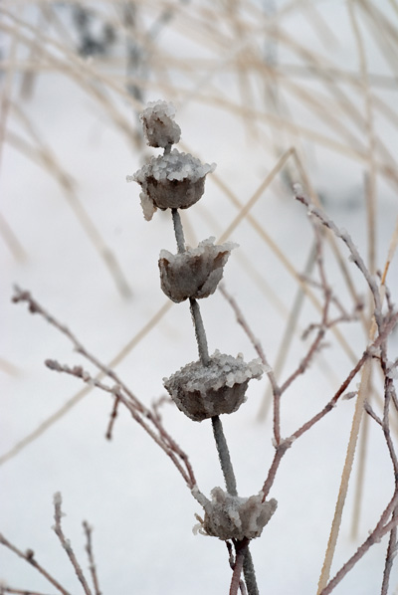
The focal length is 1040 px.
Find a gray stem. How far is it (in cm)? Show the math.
Pixel: (224, 456)
Endpoints: (214, 416), (233, 495)
Span in the image = sqrt((233 - 214)**2 + (495 - 416)**2) = 81 px
Real span ~ 2.4 cm
Distance from the camera = focal length * real span / span in the image = 1040 * 2.4 / 81 = 30.8 cm
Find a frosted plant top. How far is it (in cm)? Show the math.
Pixel: (173, 168)
Endpoints: (134, 173), (215, 165)
Span in the image = sqrt((215 - 134)**2 + (173 - 165)**2) = 81 px
Real span ~ 2.4 cm
Distance from the camera = focal length * real span / span in the image = 1040 * 2.4 / 81 = 30.8 cm
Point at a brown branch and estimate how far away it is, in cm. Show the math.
Pixel: (115, 391)
Endpoints: (16, 288), (195, 483)
Span in the image = sqrt((195 - 16)**2 + (483 - 288)**2) = 265 px
Real span ~ 10.0 cm
Distance from the camera = focal length * real span / span in the image = 1040 * 10.0 / 265 = 39.2 cm
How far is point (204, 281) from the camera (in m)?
0.310
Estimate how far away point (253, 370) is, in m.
0.310
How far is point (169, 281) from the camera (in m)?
0.308
